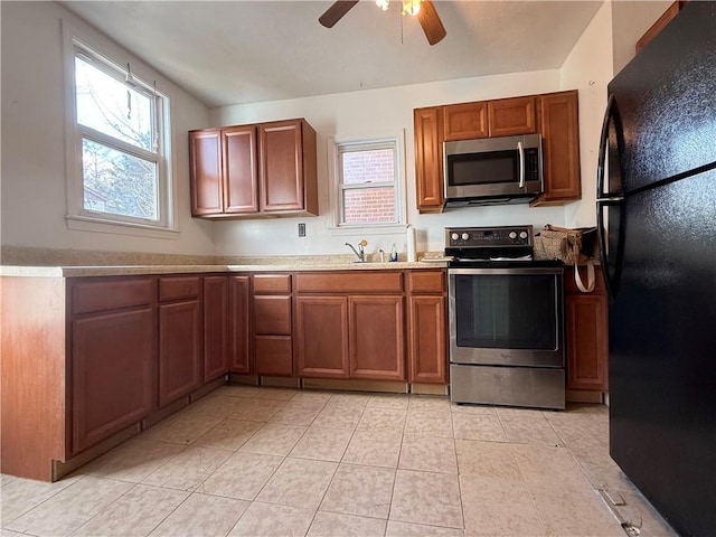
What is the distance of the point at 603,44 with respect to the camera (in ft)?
6.57

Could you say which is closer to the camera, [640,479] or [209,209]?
[640,479]

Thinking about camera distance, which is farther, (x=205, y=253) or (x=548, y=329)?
(x=205, y=253)

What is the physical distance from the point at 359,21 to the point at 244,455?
261 cm

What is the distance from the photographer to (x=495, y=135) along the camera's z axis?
8.14ft

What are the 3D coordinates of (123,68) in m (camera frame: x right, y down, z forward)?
(-1.70, -1.45, 2.36)

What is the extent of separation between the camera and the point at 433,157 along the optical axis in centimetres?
259

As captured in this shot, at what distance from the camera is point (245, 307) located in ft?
8.36

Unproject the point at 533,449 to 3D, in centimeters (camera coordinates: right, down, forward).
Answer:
(86, 89, 161)

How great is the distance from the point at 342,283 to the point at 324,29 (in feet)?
5.63

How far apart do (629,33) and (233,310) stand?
3133 mm

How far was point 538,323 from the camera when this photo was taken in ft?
6.78

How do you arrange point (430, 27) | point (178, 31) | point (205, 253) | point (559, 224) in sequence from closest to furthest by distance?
point (430, 27)
point (178, 31)
point (559, 224)
point (205, 253)

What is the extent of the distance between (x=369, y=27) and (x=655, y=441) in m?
2.59

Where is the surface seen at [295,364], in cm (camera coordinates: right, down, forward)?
(-47, 72, 246)

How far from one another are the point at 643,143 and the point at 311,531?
175cm

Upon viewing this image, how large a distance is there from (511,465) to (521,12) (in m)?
2.59

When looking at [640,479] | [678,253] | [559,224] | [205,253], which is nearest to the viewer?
[678,253]

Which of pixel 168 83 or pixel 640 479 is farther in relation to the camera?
pixel 168 83

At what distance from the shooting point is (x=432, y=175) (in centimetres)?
261

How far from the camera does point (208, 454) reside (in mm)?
1602

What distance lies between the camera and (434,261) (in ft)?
7.35

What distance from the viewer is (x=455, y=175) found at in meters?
2.51
